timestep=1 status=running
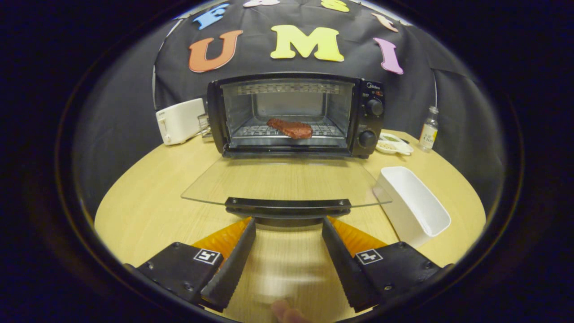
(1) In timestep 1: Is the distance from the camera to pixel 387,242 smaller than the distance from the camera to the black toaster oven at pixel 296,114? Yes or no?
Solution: Yes
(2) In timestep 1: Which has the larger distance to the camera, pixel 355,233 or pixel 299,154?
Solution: Pixel 299,154
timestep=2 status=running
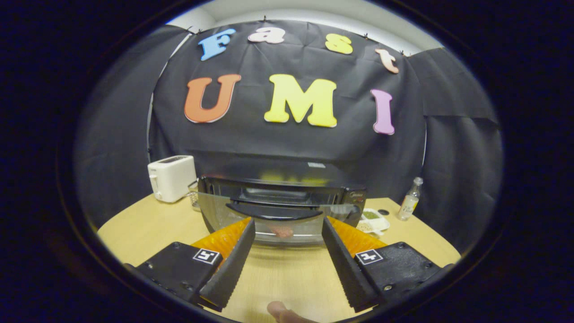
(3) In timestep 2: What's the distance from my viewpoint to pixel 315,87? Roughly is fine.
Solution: 62cm
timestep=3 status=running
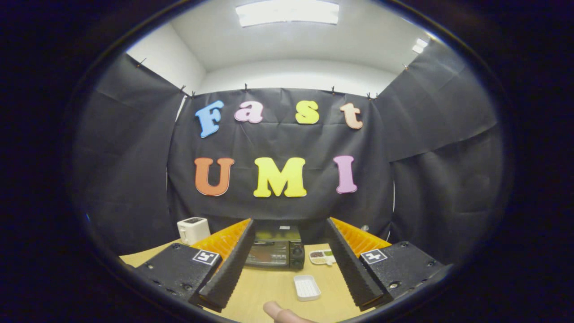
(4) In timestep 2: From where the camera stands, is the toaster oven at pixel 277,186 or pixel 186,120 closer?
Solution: The toaster oven at pixel 277,186
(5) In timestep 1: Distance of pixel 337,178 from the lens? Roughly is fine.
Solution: 25cm
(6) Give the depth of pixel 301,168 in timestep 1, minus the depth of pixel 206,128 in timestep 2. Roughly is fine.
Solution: -31cm
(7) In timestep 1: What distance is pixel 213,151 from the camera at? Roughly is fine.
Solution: 34cm
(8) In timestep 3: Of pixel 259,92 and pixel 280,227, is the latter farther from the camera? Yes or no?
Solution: No
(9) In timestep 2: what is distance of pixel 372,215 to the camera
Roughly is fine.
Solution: 42cm
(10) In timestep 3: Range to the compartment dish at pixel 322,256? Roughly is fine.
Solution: 58cm
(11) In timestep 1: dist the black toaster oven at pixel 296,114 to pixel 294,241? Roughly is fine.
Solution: 41cm
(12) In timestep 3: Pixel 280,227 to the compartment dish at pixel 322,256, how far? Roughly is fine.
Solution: 29cm
